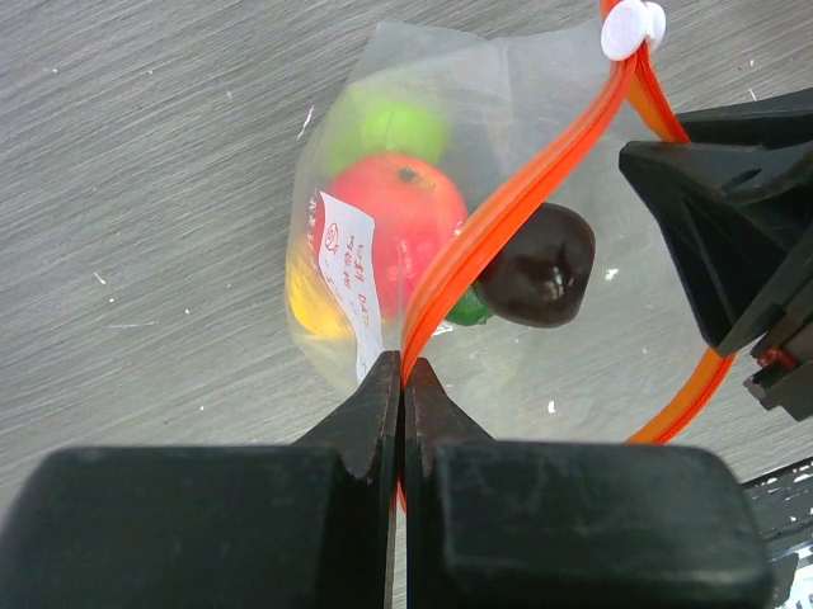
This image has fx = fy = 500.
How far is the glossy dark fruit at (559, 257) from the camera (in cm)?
24.4
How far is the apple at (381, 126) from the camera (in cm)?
34.2
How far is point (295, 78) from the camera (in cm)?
33.8
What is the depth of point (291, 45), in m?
0.335
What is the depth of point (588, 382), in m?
0.366
